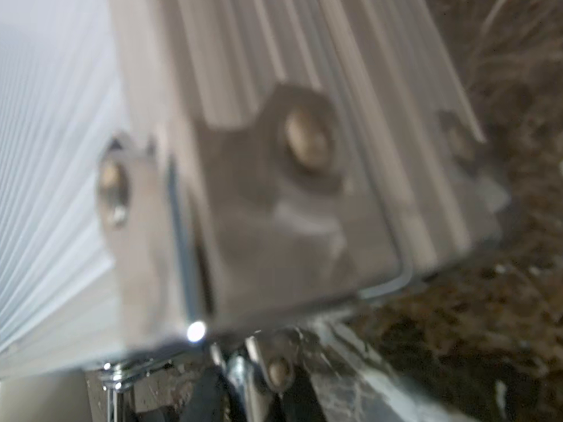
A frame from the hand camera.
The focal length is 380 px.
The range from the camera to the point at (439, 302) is 3.7 inches.
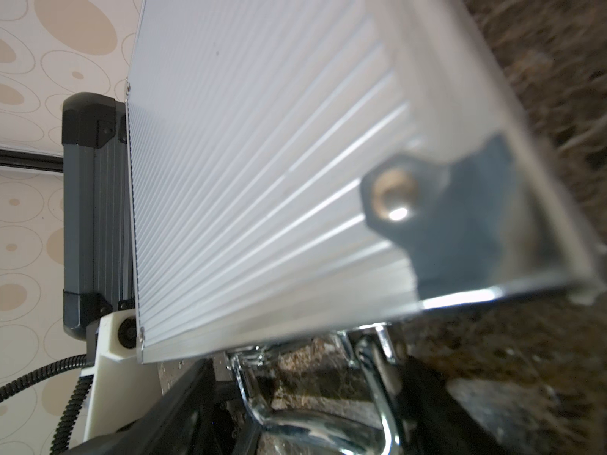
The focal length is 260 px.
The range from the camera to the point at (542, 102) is 2.8 inches.
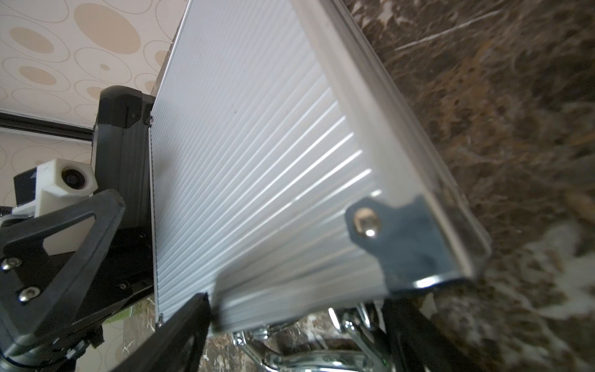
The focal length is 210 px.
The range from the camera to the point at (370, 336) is 4.0 inches.
